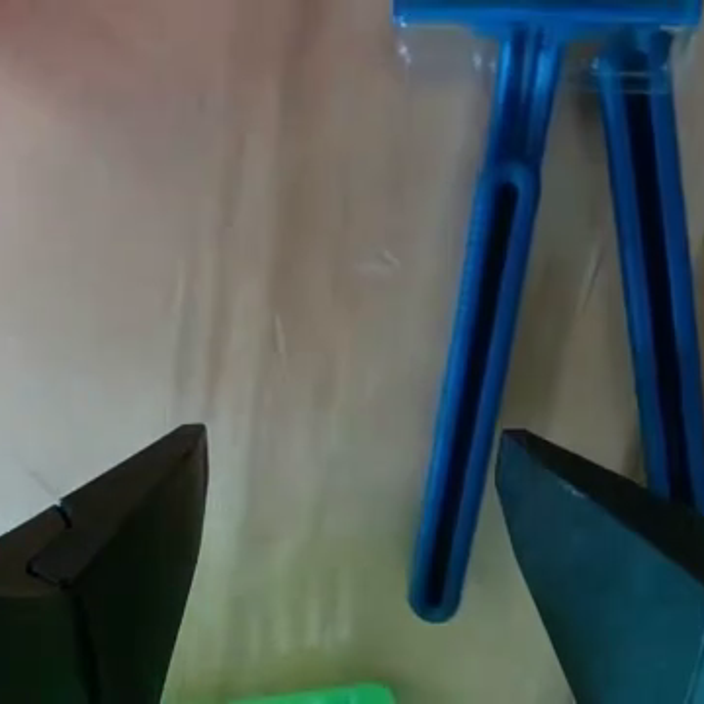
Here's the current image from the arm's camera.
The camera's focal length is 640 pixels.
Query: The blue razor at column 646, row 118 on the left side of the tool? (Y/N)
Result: N.
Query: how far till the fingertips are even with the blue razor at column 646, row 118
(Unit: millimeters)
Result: 7
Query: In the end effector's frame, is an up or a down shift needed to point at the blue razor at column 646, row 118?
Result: up
